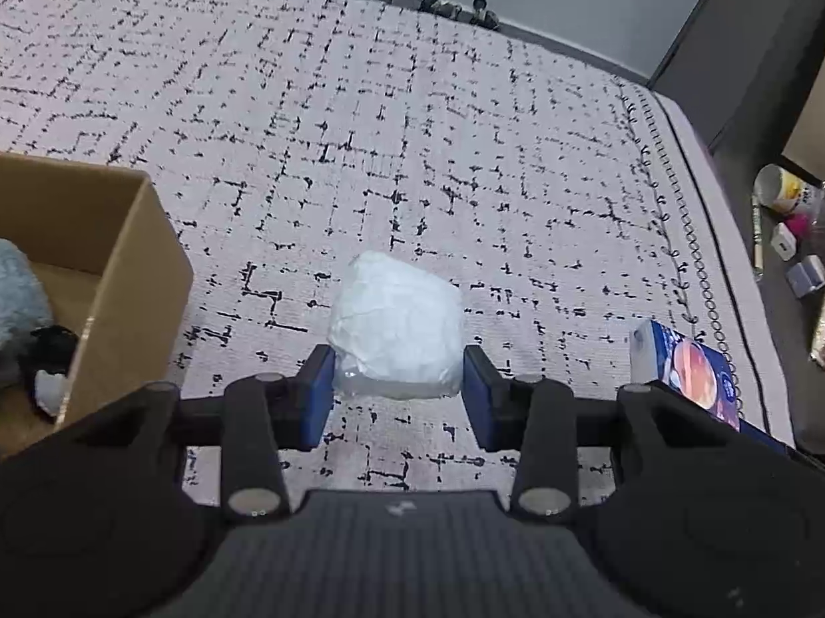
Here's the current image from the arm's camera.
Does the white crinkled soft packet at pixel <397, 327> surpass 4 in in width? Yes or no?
no

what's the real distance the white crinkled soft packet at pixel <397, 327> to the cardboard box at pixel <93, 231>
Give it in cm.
16.4 cm

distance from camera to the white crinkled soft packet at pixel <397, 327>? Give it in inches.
5.6 in

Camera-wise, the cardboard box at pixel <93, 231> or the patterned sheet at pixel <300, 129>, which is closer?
the cardboard box

